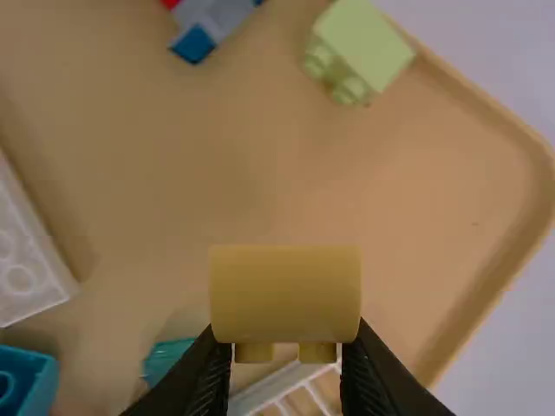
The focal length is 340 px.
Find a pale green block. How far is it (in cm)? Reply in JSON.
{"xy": [361, 49], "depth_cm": 11.5}
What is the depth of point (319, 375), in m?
0.165
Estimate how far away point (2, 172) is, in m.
0.134
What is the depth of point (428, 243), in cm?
16.1
